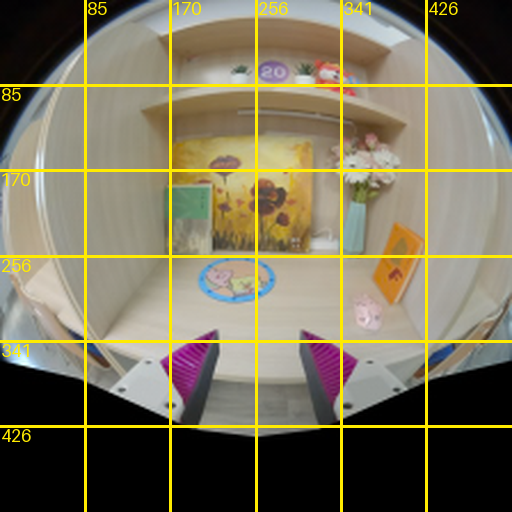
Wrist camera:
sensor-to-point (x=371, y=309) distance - 38.2 centimetres
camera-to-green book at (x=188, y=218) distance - 63.3 centimetres
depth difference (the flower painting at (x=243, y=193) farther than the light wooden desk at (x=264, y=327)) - 24.0 centimetres
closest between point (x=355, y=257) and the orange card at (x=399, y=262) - The orange card at (x=399, y=262)
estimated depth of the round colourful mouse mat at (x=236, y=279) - 54.9 centimetres
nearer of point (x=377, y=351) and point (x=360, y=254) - Point (x=377, y=351)
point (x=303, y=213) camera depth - 64.3 centimetres
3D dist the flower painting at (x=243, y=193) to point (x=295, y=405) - 105.4 centimetres
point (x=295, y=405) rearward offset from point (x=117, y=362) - 47.2 centimetres
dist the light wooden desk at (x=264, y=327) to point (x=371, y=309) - 24.4 centimetres
